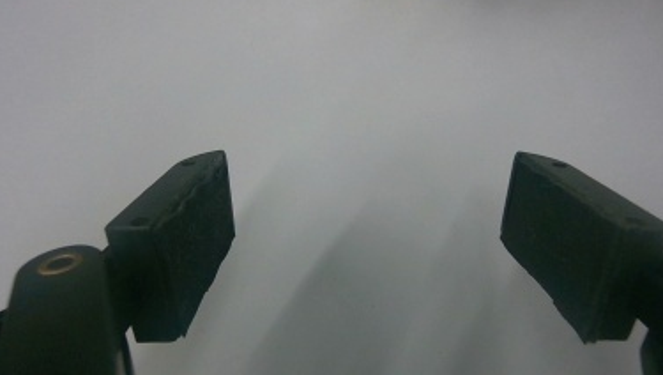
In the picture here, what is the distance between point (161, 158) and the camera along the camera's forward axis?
162mm

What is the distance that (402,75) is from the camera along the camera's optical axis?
6.29 inches

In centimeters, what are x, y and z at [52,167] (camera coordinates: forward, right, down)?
(17.2, -12.3, -0.9)

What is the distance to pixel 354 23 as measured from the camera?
0.18 m

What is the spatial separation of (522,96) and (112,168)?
0.551 feet

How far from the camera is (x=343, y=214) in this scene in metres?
0.13

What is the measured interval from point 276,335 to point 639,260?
9.2cm

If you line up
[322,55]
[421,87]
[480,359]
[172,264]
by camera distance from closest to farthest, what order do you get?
[172,264] → [480,359] → [421,87] → [322,55]

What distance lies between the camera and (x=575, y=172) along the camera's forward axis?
8.5 centimetres

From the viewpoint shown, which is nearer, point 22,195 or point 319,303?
point 319,303

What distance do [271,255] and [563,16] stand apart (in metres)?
0.15

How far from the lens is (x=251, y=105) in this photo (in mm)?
168

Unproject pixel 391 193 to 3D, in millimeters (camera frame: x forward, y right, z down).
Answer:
(132, 21, 2)

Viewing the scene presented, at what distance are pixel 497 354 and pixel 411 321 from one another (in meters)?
0.02

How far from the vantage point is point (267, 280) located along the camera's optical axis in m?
0.12

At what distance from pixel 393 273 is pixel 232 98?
10.7 centimetres

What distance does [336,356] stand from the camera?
0.354 ft

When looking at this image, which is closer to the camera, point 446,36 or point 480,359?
point 480,359

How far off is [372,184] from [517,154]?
0.05 meters

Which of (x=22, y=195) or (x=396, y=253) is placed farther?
(x=22, y=195)

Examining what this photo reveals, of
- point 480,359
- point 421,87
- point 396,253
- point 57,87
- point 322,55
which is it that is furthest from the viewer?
point 57,87

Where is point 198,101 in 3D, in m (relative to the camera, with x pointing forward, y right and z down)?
(0.176, -0.060, -0.039)

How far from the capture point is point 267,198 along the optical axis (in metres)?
0.14
